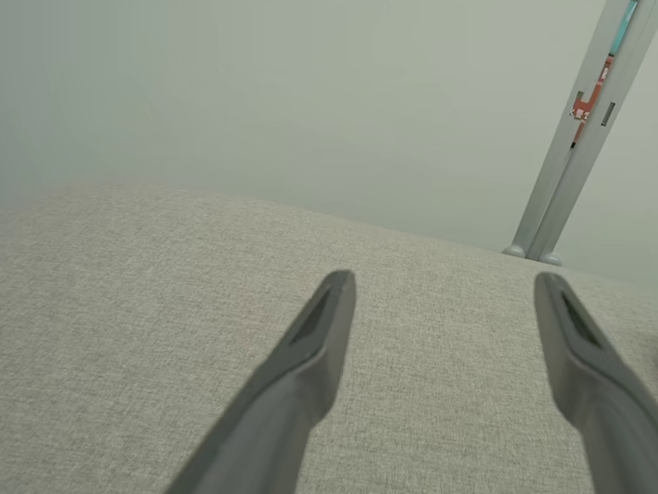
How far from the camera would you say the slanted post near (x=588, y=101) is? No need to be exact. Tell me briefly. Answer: Approximately 593 millimeters.
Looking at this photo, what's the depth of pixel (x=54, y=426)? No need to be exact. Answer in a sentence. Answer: That's 222 millimeters.
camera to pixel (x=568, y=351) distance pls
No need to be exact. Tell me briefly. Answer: Approximately 73 millimeters.
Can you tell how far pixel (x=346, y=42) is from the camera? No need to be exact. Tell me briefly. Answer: Maybe 631 millimeters.
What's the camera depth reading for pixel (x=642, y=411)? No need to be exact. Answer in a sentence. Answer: Its depth is about 59 millimeters.
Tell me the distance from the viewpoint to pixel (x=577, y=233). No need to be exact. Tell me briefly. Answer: Roughly 688 millimeters from the viewpoint.
